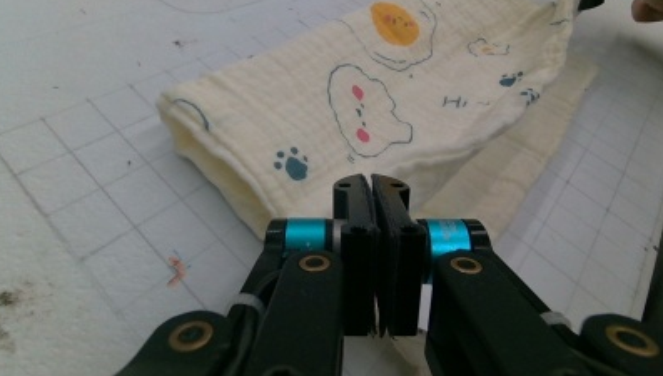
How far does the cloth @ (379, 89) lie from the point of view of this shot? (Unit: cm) 20.8
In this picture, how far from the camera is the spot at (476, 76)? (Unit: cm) 23.6
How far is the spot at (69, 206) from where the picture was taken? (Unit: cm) 13.6
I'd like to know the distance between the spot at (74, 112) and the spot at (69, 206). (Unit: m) 0.051
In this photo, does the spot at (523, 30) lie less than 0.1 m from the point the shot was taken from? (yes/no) No
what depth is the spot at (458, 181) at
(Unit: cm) 18.5
